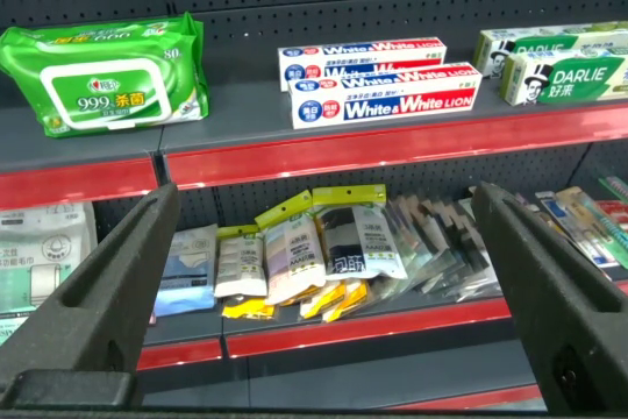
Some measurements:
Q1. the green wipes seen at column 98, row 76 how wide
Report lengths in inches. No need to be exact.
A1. around 4 in

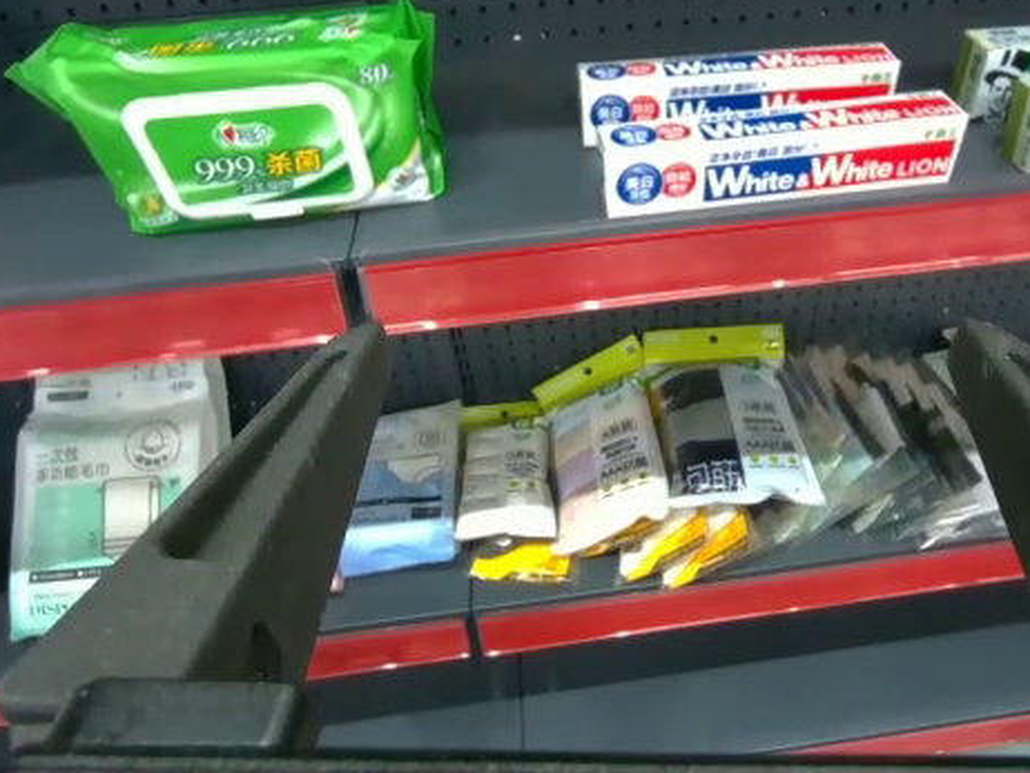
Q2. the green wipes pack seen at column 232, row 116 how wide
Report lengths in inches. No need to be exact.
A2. around 4 in

